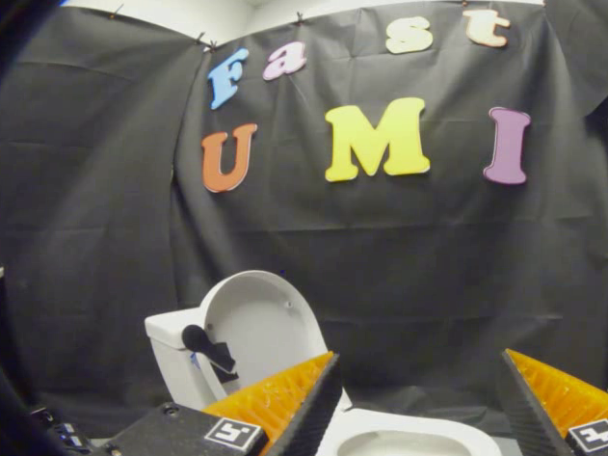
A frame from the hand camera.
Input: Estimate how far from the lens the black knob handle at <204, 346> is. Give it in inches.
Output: 18.7 in
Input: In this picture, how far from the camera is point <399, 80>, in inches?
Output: 40.5 in
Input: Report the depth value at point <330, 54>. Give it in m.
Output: 1.179 m
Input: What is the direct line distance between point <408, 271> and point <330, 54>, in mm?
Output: 1105 mm
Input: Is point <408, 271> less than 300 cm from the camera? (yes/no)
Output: yes
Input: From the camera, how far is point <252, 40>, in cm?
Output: 141.7 cm
